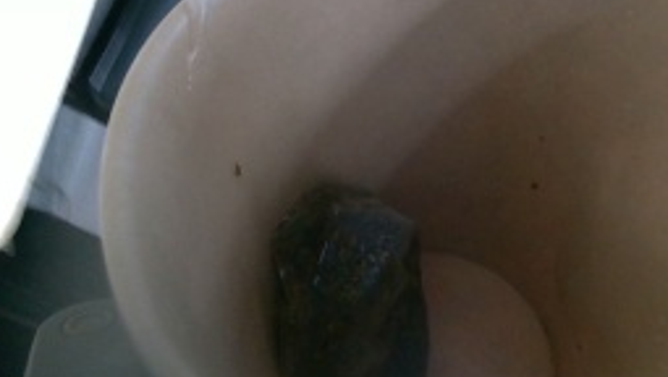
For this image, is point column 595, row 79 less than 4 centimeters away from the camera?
No
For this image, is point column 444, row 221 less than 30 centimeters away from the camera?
Yes
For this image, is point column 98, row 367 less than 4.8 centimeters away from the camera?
No
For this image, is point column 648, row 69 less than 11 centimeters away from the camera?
Yes
